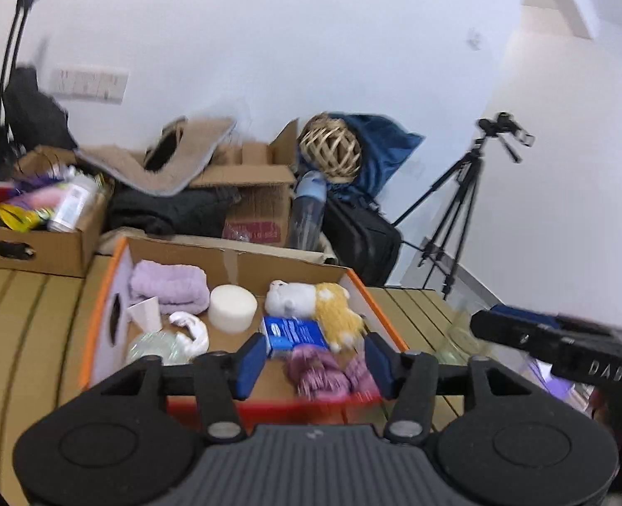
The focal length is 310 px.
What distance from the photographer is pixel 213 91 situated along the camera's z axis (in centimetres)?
80.5

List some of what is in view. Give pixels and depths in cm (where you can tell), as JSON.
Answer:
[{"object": "tripod", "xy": [456, 217]}, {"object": "slatted wooden table", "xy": [33, 317]}, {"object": "white foam cylinder", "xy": [232, 308], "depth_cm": 35.9}, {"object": "water bottle", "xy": [309, 208]}, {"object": "orange-edged cardboard box", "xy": [108, 292], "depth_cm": 25.4}, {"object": "blue handkerchief pack", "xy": [295, 333], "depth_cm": 36.7}]

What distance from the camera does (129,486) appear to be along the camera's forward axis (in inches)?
1.39

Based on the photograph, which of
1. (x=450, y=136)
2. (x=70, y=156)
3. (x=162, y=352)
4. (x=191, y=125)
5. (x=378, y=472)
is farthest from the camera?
(x=450, y=136)

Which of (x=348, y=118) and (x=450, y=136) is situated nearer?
(x=348, y=118)

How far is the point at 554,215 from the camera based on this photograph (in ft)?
4.529

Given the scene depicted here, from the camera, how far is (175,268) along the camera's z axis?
36.2 cm

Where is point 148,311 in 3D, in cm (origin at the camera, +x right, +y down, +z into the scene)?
(-17.7, 6.2, 30.0)

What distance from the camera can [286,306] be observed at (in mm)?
389

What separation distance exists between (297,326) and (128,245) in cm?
23.8

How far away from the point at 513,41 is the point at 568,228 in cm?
109.0

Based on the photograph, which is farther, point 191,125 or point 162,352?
point 191,125

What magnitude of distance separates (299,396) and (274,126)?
84.9 cm

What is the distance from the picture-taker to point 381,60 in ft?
3.041

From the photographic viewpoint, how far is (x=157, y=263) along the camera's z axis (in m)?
0.360

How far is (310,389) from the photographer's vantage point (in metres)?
0.292

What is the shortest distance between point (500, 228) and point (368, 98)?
53.06 inches

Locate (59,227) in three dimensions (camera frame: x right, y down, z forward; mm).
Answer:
(-312, -35, 290)
